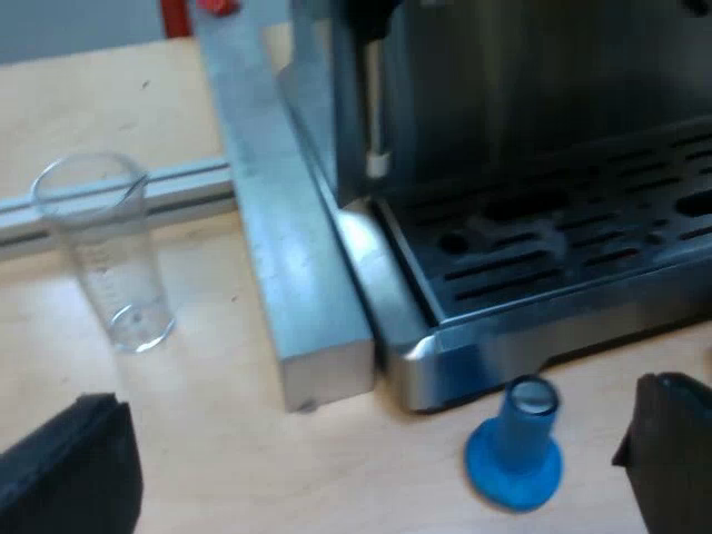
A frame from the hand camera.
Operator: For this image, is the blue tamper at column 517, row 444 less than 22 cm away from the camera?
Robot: no
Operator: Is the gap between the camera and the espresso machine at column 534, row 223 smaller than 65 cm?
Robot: yes
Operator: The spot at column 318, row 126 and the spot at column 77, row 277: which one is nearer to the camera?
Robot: the spot at column 77, row 277
